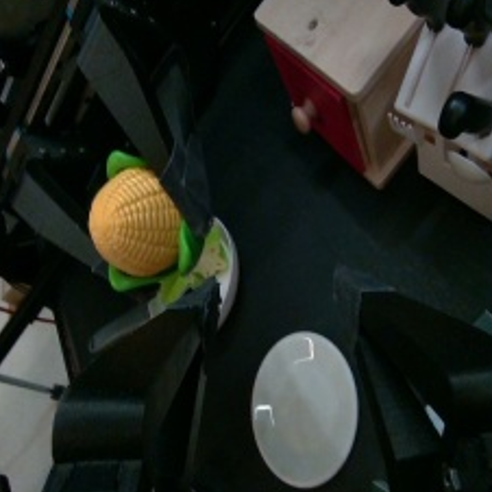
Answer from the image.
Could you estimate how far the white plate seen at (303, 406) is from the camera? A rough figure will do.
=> 30 cm.
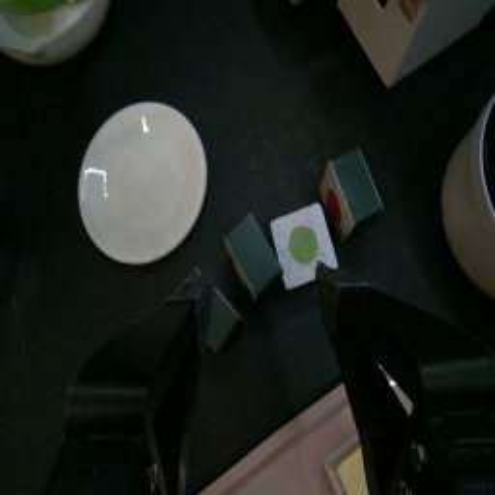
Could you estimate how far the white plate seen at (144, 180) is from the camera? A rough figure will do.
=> 23 cm.
